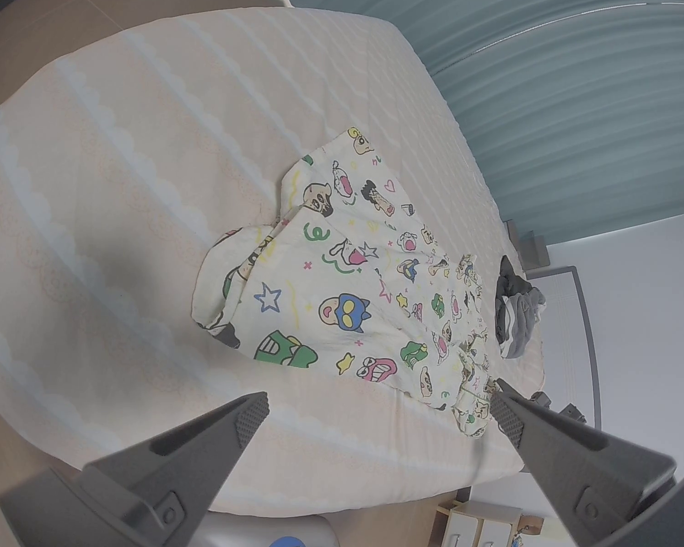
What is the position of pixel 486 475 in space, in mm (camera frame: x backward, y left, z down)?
(-480, -404, 607)

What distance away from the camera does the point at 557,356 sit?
3.551 feet

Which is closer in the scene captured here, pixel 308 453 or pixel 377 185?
pixel 308 453

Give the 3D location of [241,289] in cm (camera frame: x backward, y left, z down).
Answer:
(-17.9, 7.7, 1.2)

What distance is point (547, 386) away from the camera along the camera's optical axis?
3.363 feet

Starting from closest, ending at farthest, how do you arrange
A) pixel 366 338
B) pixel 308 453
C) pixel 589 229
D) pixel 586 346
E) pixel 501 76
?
pixel 308 453, pixel 366 338, pixel 501 76, pixel 586 346, pixel 589 229

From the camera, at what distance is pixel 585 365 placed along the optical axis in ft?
3.056

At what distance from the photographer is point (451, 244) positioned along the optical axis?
1.727ft

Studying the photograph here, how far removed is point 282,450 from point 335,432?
5.8 centimetres

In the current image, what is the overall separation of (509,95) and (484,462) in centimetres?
171.2

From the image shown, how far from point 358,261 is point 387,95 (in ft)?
1.542

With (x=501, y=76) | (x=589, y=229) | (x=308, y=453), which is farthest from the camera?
(x=589, y=229)

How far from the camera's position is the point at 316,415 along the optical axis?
19.9 cm

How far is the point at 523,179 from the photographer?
1.298m

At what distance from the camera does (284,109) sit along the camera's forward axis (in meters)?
0.253

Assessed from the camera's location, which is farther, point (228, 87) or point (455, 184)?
point (455, 184)

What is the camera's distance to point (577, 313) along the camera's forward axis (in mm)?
1135

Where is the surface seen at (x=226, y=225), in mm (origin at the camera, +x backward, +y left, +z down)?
(-185, 94, -38)

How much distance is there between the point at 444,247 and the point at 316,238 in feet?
1.230

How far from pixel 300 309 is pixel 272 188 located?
0.392ft

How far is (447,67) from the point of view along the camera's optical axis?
0.968 meters

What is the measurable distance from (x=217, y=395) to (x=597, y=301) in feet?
6.844
